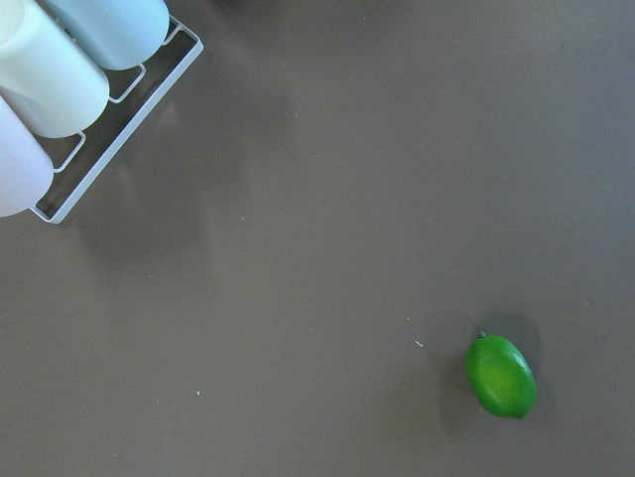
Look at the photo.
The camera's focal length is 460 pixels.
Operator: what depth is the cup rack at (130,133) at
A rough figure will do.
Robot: about 45 cm
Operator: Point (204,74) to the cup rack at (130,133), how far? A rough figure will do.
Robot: about 9 cm
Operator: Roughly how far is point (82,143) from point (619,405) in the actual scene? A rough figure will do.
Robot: about 55 cm
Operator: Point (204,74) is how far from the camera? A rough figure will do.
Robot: about 45 cm
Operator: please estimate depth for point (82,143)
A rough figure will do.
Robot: about 45 cm
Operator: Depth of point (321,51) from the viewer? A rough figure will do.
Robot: about 45 cm
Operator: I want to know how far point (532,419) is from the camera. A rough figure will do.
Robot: about 41 cm
